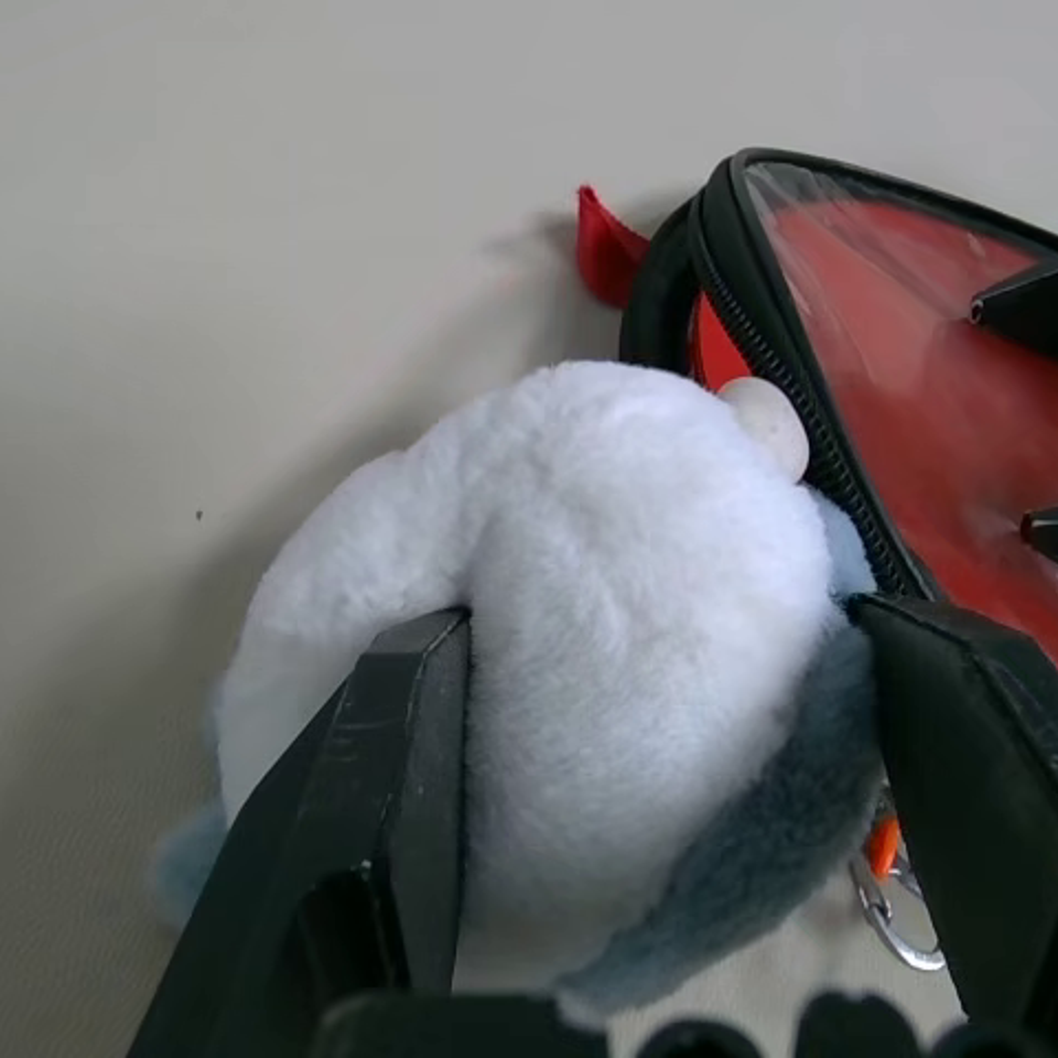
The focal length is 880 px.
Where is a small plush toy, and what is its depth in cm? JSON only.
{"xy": [602, 662], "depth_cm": 8.7}
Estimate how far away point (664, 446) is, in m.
0.10
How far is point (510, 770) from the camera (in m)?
0.09
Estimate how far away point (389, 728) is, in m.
0.07
